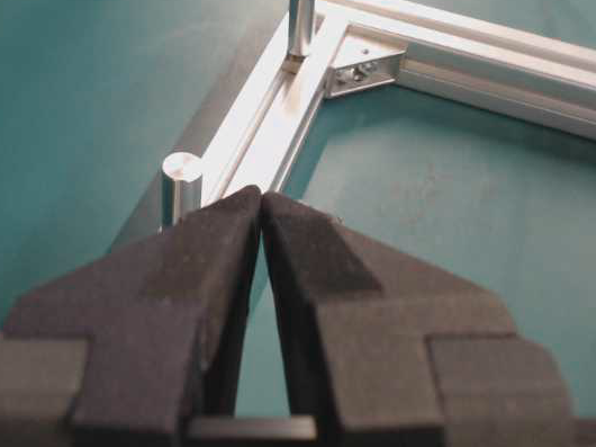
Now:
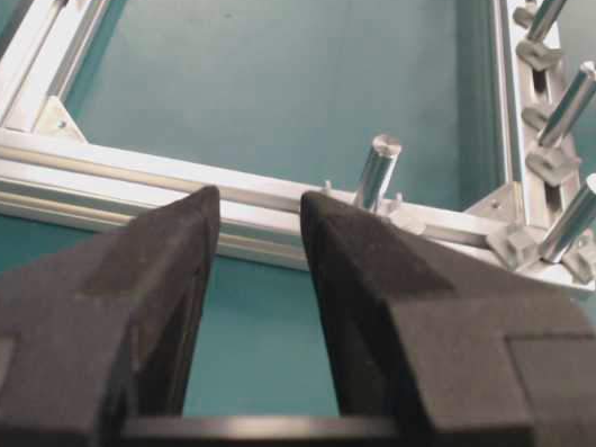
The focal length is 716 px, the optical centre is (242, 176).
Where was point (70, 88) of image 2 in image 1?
out of view
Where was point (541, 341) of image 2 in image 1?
on the gripper
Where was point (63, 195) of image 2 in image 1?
out of view
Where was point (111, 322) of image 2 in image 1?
on the gripper
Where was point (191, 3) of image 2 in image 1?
hidden
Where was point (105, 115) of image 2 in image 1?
out of view
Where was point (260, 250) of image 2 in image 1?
out of view
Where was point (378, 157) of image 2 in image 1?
out of view
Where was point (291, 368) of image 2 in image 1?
out of view
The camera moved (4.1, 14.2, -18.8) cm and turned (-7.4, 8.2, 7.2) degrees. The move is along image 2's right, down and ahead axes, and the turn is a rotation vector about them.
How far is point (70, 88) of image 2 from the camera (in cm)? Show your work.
In image 1: out of view, so can't triangulate
Depth ≈ 40.3 cm
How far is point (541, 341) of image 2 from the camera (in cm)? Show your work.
In image 1: it moves with the camera, so can't triangulate
Depth ≈ 7.2 cm
